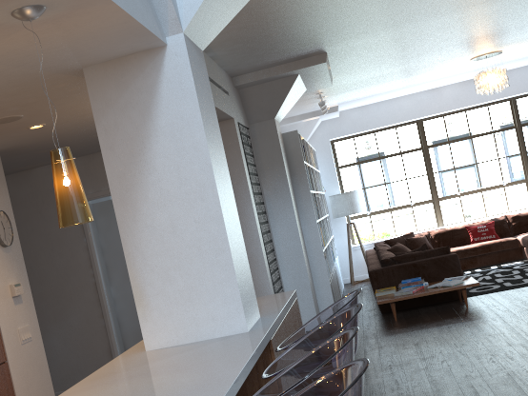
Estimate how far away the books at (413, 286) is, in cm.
1001.1
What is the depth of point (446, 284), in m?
9.513
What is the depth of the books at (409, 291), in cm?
963.7
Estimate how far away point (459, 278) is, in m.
9.812
